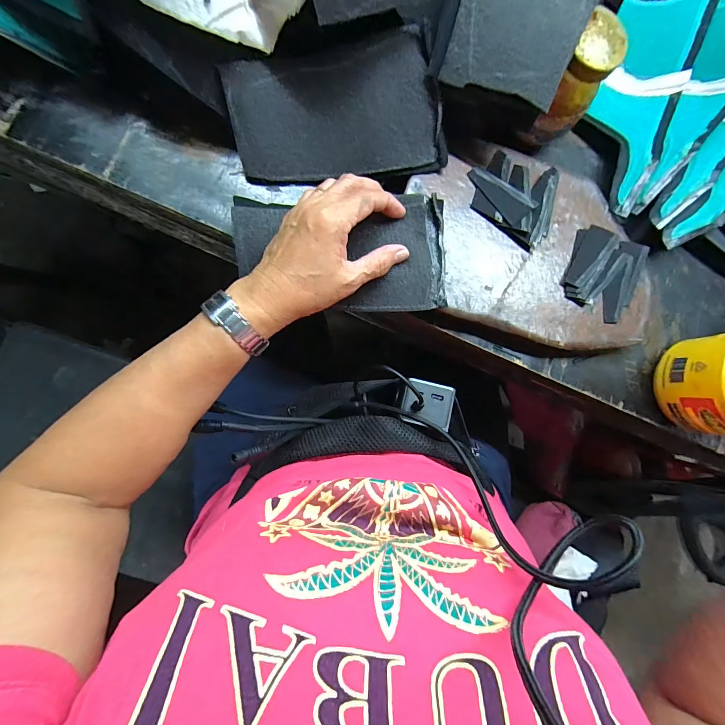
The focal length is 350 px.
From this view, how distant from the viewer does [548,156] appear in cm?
36.9

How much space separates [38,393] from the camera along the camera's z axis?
0.47 m

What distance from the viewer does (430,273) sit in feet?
1.01

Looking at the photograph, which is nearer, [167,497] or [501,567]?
[501,567]

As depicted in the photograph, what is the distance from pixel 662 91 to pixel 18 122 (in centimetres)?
61.2

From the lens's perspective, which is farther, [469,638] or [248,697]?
[469,638]

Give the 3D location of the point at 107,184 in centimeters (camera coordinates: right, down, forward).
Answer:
(-22.1, -15.4, 30.2)

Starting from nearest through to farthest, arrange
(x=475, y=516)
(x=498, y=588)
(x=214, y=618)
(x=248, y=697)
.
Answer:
1. (x=248, y=697)
2. (x=214, y=618)
3. (x=498, y=588)
4. (x=475, y=516)

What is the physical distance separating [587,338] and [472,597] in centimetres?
27.0

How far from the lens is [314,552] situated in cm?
19.5

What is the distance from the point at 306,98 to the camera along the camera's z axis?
29.4 cm

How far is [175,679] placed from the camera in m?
0.14

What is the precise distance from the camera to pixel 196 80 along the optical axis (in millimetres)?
274

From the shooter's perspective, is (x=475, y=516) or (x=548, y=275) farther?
(x=548, y=275)

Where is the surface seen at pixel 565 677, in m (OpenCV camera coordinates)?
(0.093, 0.145, 0.160)

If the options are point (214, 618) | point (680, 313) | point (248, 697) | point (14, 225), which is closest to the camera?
point (248, 697)

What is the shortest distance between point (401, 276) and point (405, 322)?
65 millimetres

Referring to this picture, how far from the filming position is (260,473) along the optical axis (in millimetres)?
336

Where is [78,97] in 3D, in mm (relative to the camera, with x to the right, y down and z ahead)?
(-240, -224, 295)

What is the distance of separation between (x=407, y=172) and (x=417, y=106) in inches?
1.99

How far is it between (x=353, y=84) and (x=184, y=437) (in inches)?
12.60

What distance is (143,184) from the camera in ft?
0.98

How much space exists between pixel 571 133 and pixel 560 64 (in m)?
0.14
